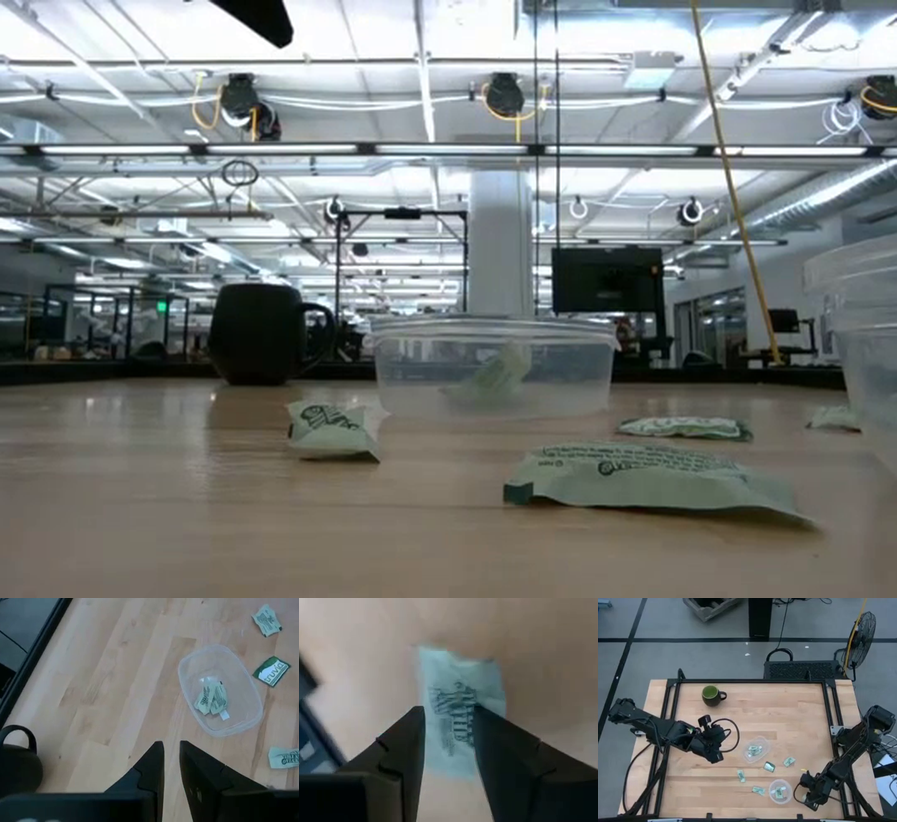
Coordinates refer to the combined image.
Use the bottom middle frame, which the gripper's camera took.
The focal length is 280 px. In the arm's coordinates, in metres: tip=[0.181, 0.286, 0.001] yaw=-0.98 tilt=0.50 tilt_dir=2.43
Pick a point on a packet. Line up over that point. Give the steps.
Packet: pixel (458, 685)
Going straight down, the gripper lands at: (452, 710)
Error right in the picture ≈ 0.001 m
Error up in the picture ≈ 0.011 m
Picture right, in the arm's axes = (cos(yaw), sin(yaw)) = (cos(-0.98), sin(-0.98)) = (0.557, -0.830)
Picture up, in the arm's axes = (-sin(yaw), cos(yaw)) = (0.830, 0.557)
Move = error right * picture right + error up * picture up = 0.001 * (0.557, -0.830) + 0.011 * (0.830, 0.557) = (0.010, 0.005) m
Target = tip + move = (0.181, 0.286) + (0.010, 0.005) = (0.191, 0.291) m
Distance to move = sqrt(0.010^2 + 0.005^2) = 0.011 m
Lined up already (within 0.02 m)? 0.011 < 0.02, so yes
